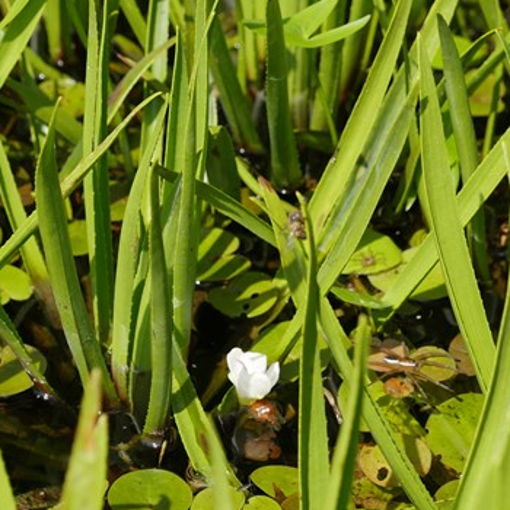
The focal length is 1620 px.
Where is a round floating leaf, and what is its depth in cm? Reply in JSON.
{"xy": [149, 496], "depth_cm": 79.6}
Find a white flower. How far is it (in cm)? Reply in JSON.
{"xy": [251, 375], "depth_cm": 80.9}
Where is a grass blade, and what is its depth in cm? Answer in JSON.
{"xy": [452, 230], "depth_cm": 73.1}
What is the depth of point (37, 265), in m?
0.867
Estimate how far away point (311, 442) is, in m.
0.674
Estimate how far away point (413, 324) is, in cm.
91.6
